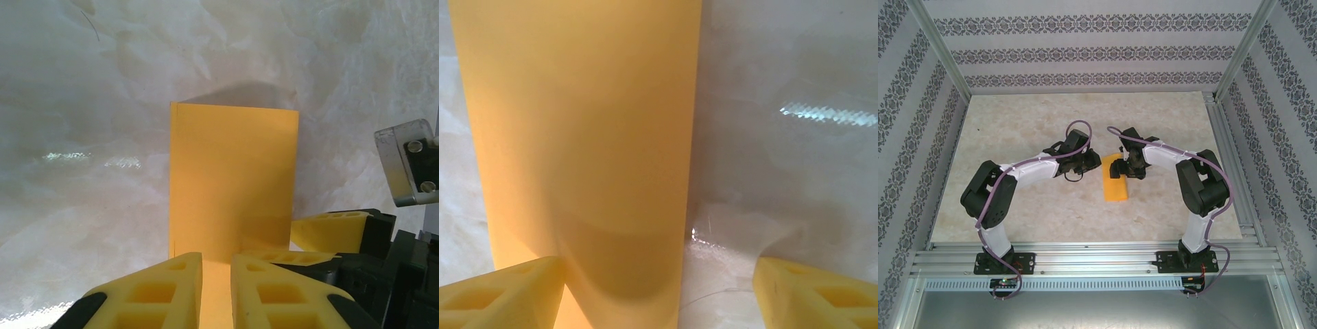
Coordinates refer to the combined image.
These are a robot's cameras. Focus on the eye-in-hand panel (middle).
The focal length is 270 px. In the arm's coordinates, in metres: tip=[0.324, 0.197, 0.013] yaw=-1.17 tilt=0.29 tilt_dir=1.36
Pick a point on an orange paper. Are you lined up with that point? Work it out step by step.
Orange paper: at (583, 137)
Spot straight below the gripper: (660, 267)
Gap right in the image ≈ -0.024 m
Gap up in the image ≈ 0.046 m
Image right, in the arm's axes = (cos(yaw), sin(yaw)) = (cos(-1.17), sin(-1.17)) = (0.390, -0.921)
Image up, in the arm's axes = (-sin(yaw), cos(yaw)) = (0.921, 0.390)
Move = gap right × image right + gap up × image up = -0.024 × (0.390, -0.921) + 0.046 × (0.921, 0.390) = (0.033, 0.040) m
Goal = tip + move = (0.324, 0.197) + (0.033, 0.040) = (0.357, 0.237) m
Distance to move = √(0.033² + 0.040²) = 0.052 m
Lined up (within 0.02 m)? 0.052 ≥ 0.02, so no
